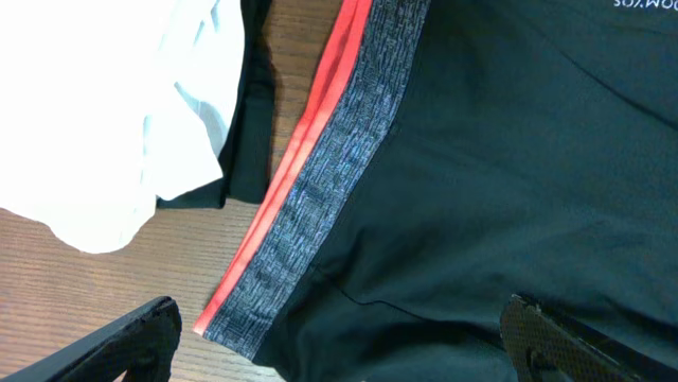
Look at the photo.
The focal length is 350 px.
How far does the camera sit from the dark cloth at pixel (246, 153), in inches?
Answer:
8.4 in.
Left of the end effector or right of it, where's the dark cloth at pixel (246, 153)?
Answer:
Left.
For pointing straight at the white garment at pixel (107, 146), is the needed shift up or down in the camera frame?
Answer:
Up.
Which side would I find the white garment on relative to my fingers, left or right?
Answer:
Left.
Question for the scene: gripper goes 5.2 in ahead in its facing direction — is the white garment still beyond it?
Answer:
No.
